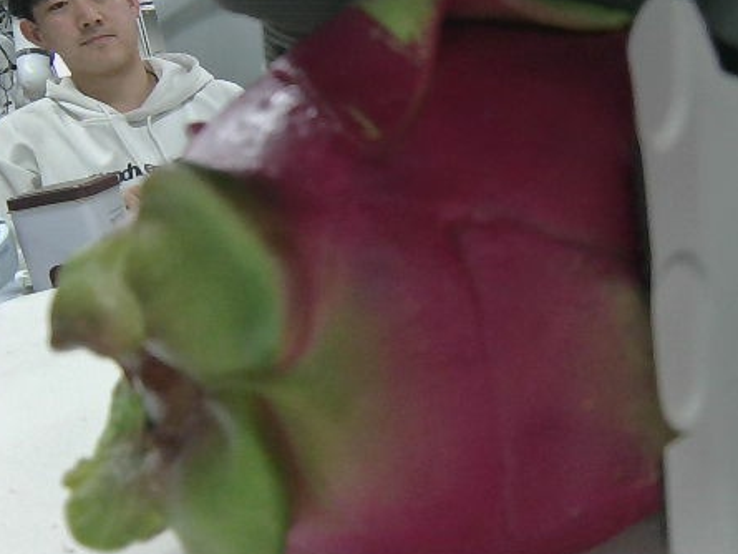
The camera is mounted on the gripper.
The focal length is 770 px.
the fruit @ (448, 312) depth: 8.3 centimeters
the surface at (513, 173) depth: 8.4 centimeters
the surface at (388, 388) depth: 8.5 centimeters
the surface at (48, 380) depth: 30.9 centimeters
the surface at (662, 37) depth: 7.5 centimeters
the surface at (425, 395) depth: 8.5 centimeters
